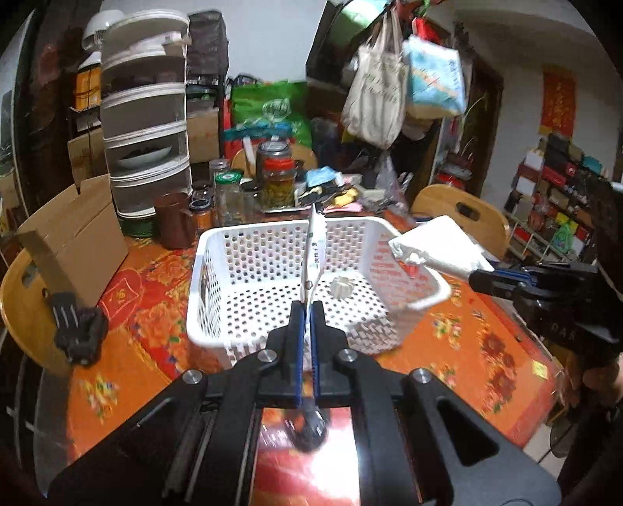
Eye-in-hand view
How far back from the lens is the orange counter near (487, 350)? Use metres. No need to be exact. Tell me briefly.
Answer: From the viewpoint of this photo, the orange counter near (487, 350) is 0.31 m away.
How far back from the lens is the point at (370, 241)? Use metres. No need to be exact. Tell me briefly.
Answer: From the viewpoint of this photo, the point at (370, 241) is 0.43 m away.
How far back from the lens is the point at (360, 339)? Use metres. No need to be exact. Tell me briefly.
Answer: From the viewpoint of this photo, the point at (360, 339) is 0.25 m away.
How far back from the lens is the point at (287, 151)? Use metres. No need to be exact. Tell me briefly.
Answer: From the viewpoint of this photo, the point at (287, 151) is 0.65 m away.
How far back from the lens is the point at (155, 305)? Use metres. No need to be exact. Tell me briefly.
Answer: From the viewpoint of this photo, the point at (155, 305) is 0.36 m away.
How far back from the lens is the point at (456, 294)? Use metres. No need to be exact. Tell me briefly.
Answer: From the viewpoint of this photo, the point at (456, 294) is 0.44 m away.
